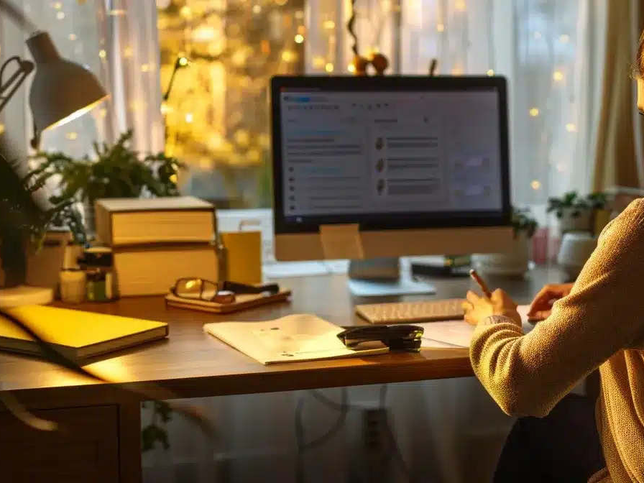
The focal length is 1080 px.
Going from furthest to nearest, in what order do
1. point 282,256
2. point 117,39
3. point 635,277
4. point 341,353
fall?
point 117,39 > point 282,256 > point 341,353 > point 635,277

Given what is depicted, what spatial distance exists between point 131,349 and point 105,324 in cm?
9

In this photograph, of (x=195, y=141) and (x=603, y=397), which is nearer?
(x=603, y=397)

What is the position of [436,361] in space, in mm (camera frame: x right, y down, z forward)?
(165, 174, 1579)

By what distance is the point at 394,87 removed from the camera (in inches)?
86.6

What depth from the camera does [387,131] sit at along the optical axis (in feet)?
7.24

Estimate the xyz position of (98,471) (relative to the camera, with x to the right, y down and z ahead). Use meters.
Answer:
(-0.31, 0.32, 1.50)

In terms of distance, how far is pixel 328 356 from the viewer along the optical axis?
1568mm

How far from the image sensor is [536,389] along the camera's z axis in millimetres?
1313

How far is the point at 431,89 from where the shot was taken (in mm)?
2222

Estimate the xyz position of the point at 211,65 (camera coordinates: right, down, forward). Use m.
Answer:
(-0.32, -0.51, 3.11)

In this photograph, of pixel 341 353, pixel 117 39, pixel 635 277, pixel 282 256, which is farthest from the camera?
pixel 117 39

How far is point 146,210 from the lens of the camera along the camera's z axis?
7.01 ft

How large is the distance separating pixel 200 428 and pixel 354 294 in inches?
72.4

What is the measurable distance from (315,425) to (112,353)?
1410mm

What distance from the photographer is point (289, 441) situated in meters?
2.91

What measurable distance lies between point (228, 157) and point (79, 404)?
1.84 m

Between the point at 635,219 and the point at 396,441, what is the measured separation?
1.79 m

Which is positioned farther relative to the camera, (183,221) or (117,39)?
(117,39)

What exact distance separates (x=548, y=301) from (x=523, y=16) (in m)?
1.63

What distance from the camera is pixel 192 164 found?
3160mm

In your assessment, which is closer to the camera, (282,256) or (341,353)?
(341,353)

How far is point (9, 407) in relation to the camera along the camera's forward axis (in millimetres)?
367
